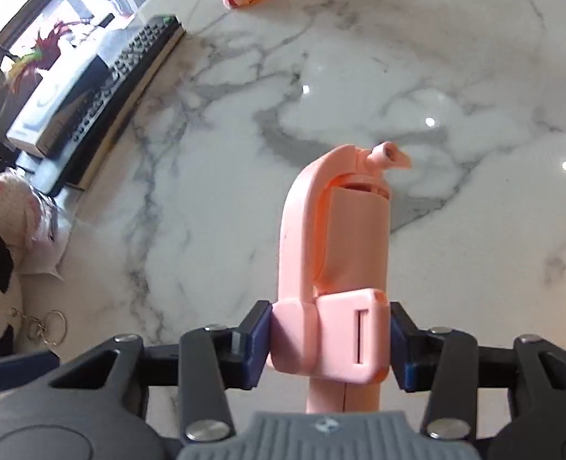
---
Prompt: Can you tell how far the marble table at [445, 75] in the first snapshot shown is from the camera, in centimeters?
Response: 27.7 centimetres

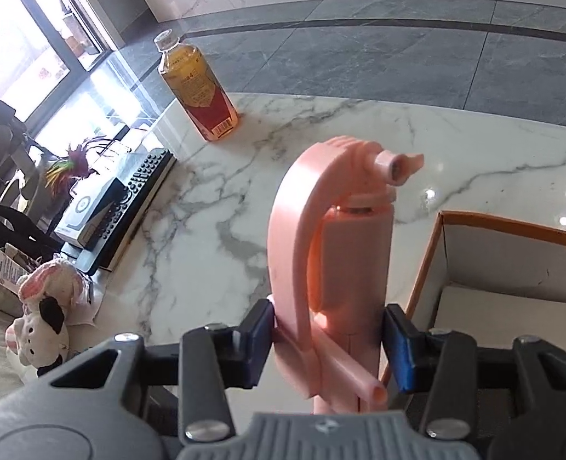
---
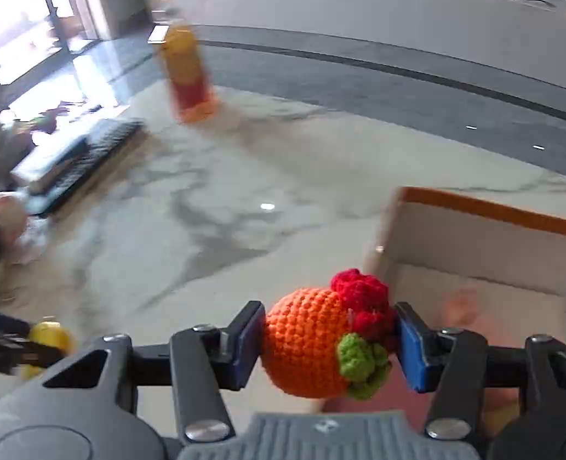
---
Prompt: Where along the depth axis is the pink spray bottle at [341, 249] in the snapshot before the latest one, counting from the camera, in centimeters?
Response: 11.6 centimetres

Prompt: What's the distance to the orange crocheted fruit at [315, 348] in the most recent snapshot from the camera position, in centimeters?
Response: 11.3 centimetres

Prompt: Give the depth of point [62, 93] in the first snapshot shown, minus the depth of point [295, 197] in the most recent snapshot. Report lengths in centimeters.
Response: -10.8 centimetres

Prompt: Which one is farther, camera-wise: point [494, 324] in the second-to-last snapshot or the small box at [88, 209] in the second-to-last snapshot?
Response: the small box at [88, 209] in the second-to-last snapshot

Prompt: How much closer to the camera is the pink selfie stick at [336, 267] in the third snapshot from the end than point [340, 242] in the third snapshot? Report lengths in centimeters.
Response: 28.7 centimetres

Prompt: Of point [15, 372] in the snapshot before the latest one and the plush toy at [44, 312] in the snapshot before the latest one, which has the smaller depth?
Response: the plush toy at [44, 312] in the snapshot before the latest one

